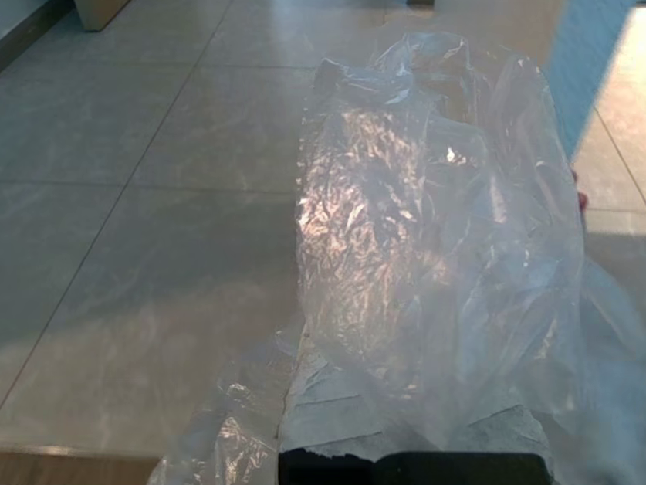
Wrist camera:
- What's the spatial distance between the surface at (x=19, y=162) and the surface at (x=116, y=445) (inches)? Digits only.
= 32.7
- Judging by depth only, is the surface at (x=122, y=148) nearer to the viewer than the surface at (x=31, y=313)?
= No.
- What's the distance from my viewpoint to the surface at (x=119, y=343) (inches)? Digits only.
= 34.7
